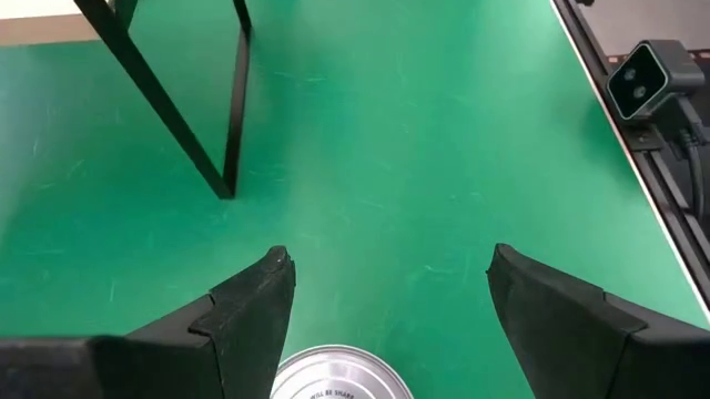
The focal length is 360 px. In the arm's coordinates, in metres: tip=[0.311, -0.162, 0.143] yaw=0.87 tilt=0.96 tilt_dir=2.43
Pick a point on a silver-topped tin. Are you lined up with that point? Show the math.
Silver-topped tin: at (337, 376)
Where the gripper would land if it went straight down: (372, 357)
Offset right in the image ≈ -0.019 m
Offset up in the image ≈ -0.016 m
Image right, in the arm's axes = (cos(yaw), sin(yaw)) = (cos(0.87), sin(0.87)) = (0.645, 0.764)
Image up, in the arm's axes = (-sin(yaw), cos(yaw)) = (-0.764, 0.645)
Move = offset right × image right + offset up × image up = -0.019 × (0.645, 0.764) + (-0.016) × (-0.764, 0.645) = (0.000, -0.025) m
Target = tip + move = (0.311, -0.162) + (0.000, -0.025) = (0.311, -0.187) m
Distance to move = √(0.000² + (-0.025)²) = 0.025 m
Lined up (within 0.02 m)? 0.025 ≥ 0.02, so no
